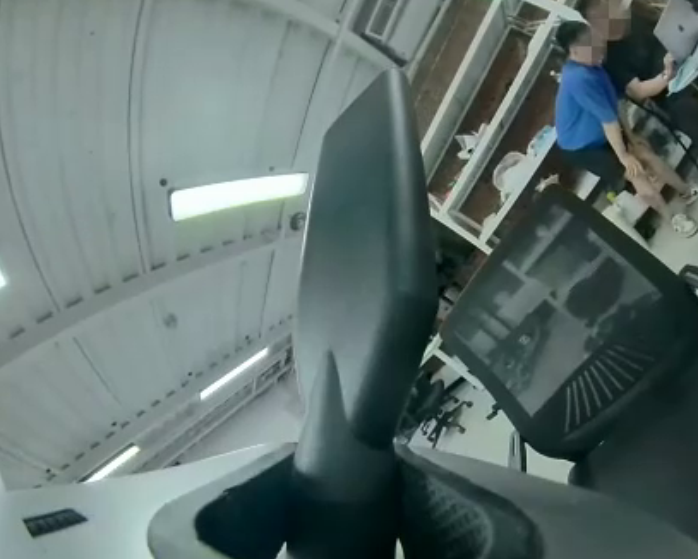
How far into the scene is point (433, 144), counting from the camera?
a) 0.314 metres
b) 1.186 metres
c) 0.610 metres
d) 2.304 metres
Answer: d) 2.304 metres
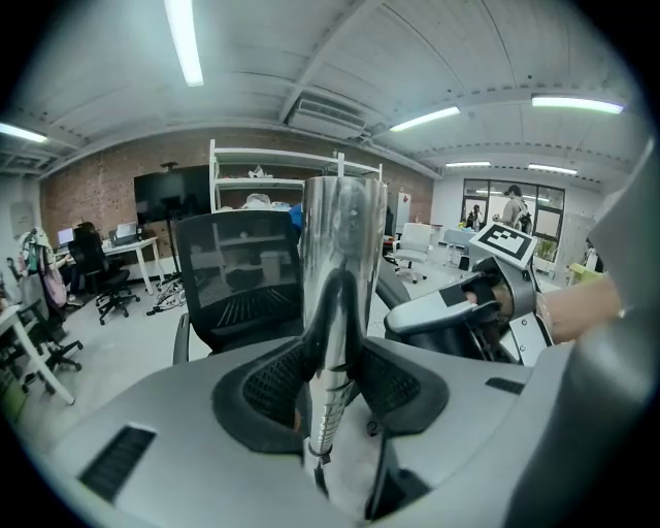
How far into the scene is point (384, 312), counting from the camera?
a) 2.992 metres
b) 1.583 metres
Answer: b) 1.583 metres
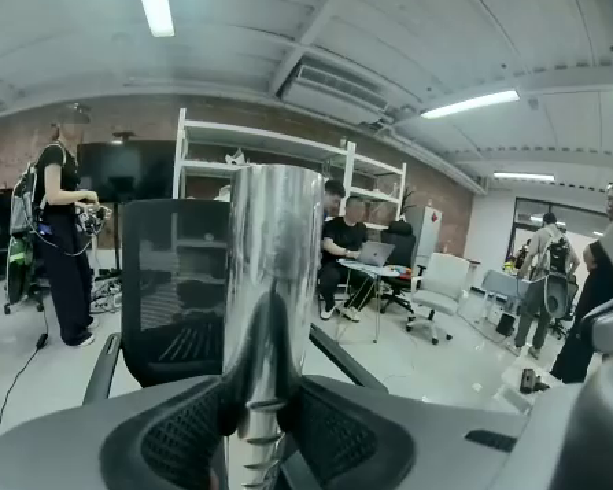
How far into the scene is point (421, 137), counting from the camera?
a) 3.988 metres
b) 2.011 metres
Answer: a) 3.988 metres
